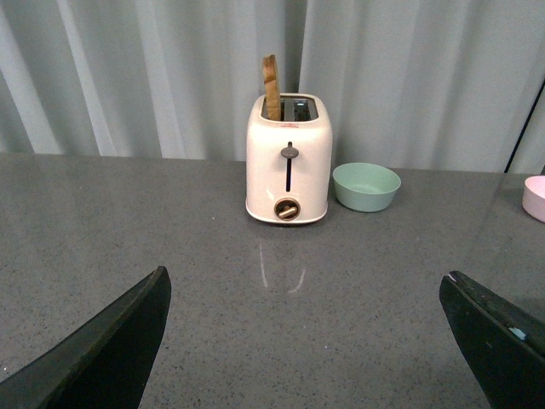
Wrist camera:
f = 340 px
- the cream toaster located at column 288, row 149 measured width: 12.3 cm
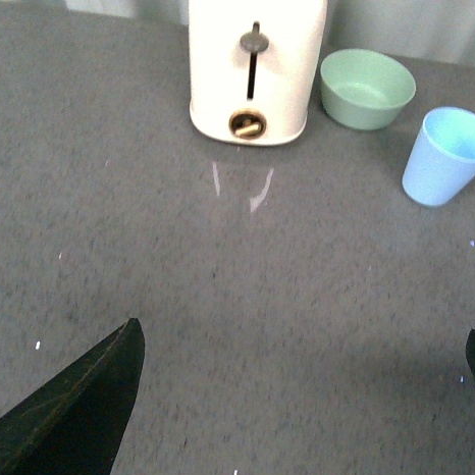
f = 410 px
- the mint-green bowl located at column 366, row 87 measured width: 11.7 cm
